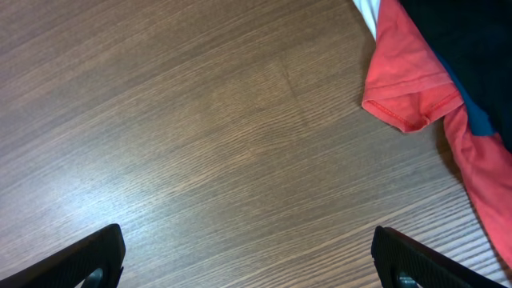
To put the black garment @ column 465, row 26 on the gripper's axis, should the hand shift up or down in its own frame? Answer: up
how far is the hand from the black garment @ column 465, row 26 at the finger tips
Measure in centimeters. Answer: 33.0 cm
